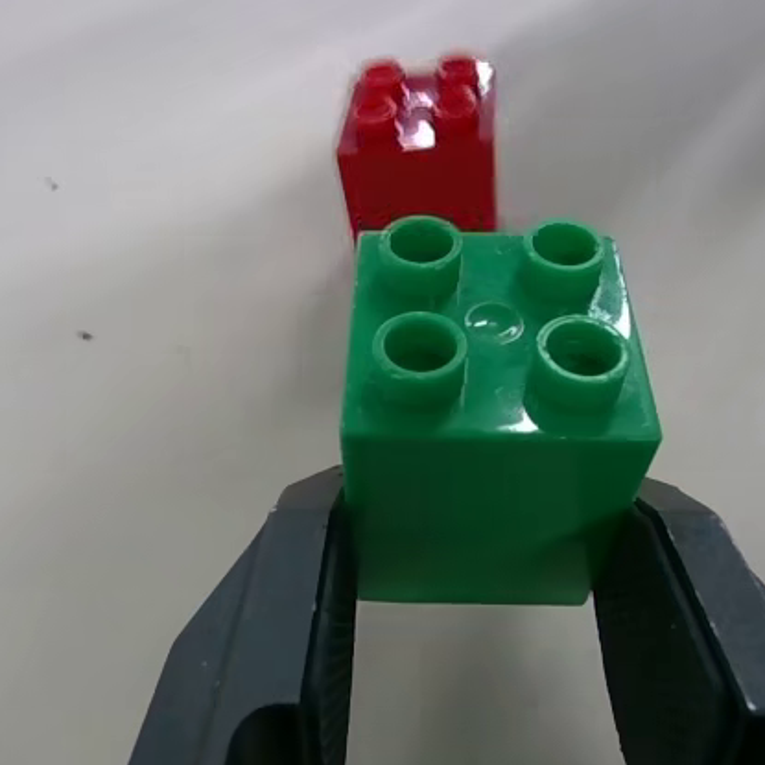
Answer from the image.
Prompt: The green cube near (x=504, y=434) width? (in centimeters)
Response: About 3.1 cm

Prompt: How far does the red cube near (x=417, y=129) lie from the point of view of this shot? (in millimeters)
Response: About 155 mm

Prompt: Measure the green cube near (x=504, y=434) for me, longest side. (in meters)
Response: About 0.046 m

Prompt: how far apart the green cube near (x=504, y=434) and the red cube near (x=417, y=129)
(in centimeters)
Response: About 10.7 cm

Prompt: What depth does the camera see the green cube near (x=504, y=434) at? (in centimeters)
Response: About 7.1 cm

